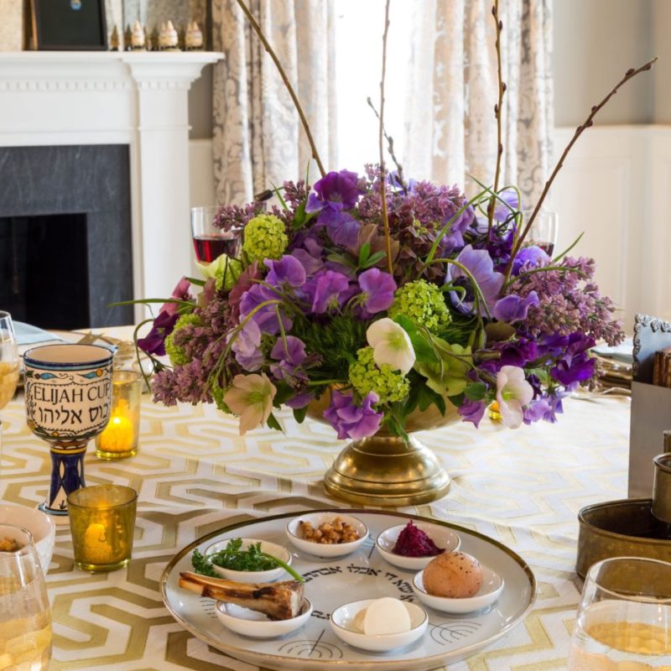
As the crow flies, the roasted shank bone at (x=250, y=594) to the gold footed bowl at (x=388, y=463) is 0.4 m.
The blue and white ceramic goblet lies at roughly 1.5 m from the camera.
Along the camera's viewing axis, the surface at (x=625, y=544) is 1.4 m out.
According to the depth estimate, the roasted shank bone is 1.3 m from the camera.
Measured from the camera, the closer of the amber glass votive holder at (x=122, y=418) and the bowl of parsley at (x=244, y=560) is the bowl of parsley.
